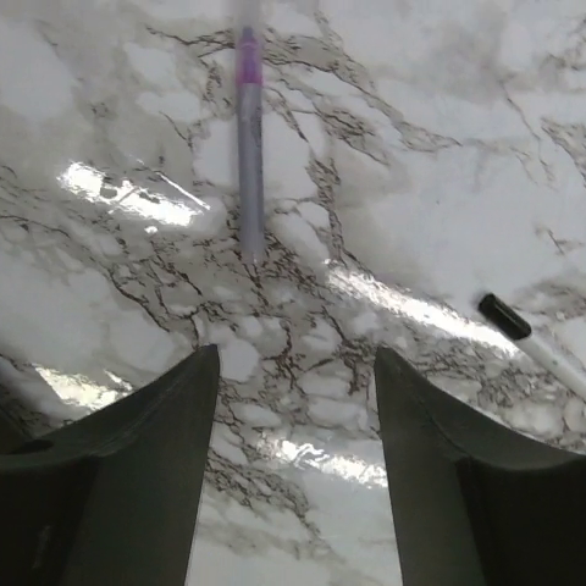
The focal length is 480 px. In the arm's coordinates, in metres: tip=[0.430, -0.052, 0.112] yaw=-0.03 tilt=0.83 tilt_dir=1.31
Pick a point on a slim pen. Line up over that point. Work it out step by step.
Slim pen: pixel (495, 310)
Where the gripper would land: (260, 323)
Gap right in the image ≈ 0.126 m
Gap up in the image ≈ 0.004 m
Image right, in the arm's axes = (cos(yaw), sin(yaw)) = (cos(-0.03), sin(-0.03)) = (1.000, -0.030)
Image up, in the arm's axes = (-sin(yaw), cos(yaw)) = (0.030, 1.000)
Move = gap right · image right + gap up · image up = 0.126 · (1.000, -0.030) + 0.004 · (0.030, 1.000) = (0.126, 0.000) m
Target = tip + move = (0.430, -0.052) + (0.126, 0.000) = (0.556, -0.052) m
Length of the move = √(0.126² + 0.000²) = 0.126 m
Lined up before the move (within 0.02 m)? 0.126 ≥ 0.02, so no
